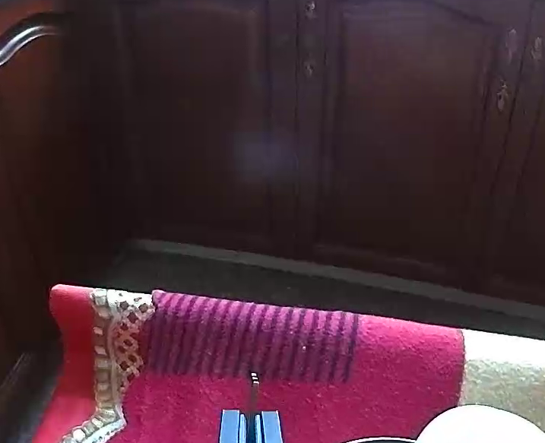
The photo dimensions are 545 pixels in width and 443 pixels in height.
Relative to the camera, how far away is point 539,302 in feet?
3.230

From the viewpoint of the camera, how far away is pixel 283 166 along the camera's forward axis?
974 mm

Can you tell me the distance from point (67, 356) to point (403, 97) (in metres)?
0.734

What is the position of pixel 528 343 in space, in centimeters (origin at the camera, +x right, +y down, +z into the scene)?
(16.5, 7.0, 26.1)

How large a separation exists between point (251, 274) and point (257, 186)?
0.226 meters

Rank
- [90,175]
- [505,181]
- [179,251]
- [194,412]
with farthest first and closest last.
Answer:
[179,251]
[90,175]
[505,181]
[194,412]

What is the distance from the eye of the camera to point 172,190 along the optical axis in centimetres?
106.6

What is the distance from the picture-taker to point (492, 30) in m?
0.715

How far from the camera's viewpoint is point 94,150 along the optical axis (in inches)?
37.92

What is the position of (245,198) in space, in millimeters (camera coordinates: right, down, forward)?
(-58, -51, 1041)

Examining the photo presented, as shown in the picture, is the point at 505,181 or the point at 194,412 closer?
the point at 194,412

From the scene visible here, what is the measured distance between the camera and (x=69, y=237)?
0.913 m

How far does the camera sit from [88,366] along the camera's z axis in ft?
0.983

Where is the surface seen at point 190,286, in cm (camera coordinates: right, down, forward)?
(-19.2, 15.1, 107.9)

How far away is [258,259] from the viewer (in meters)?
1.137

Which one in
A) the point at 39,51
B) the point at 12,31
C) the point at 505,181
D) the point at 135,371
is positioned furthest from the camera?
the point at 505,181

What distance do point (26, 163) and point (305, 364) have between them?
685 millimetres

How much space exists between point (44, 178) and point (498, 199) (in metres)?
0.886

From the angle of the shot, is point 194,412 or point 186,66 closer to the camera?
point 194,412

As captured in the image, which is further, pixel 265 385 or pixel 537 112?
pixel 537 112

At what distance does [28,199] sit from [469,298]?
970mm

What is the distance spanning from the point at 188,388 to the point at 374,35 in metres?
0.717

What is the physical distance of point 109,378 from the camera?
0.289 metres
